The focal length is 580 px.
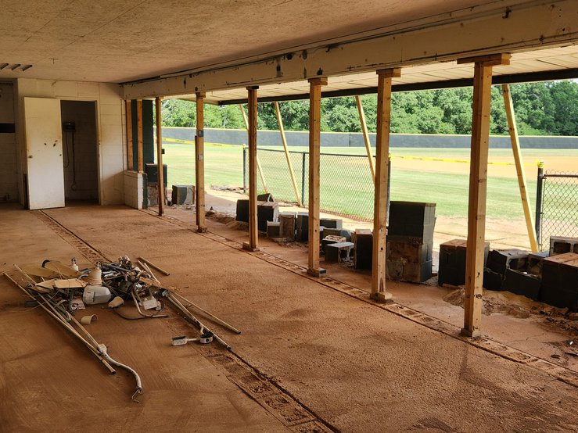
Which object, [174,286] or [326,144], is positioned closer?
[174,286]

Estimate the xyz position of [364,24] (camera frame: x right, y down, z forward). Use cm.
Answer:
(72, -182, 542)

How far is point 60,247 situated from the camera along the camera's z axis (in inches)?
363

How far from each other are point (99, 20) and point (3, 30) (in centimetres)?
143

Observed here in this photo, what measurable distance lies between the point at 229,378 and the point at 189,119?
34706 millimetres

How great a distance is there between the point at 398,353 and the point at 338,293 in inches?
75.8

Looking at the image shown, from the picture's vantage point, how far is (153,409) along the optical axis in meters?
3.83

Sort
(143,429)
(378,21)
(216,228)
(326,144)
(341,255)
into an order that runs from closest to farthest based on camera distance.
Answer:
(143,429) → (378,21) → (341,255) → (216,228) → (326,144)

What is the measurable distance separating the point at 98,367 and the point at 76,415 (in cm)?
80

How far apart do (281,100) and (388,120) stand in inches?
262

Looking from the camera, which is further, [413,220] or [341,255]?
[341,255]

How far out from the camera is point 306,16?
509 centimetres

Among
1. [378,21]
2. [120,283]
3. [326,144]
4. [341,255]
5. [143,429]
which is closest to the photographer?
[143,429]

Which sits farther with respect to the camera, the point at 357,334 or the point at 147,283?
the point at 147,283

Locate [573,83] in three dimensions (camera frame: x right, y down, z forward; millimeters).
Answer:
(8447, -3959, 16524)

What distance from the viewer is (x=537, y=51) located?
17.0 feet

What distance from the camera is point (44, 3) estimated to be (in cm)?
502

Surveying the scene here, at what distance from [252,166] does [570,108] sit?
12125 mm

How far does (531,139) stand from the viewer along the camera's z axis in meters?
24.7

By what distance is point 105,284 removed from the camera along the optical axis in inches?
252

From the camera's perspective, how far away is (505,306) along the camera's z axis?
594 cm

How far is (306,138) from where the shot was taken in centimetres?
2579

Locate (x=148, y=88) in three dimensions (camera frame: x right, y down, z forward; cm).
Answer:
(-294, -269, 1239)
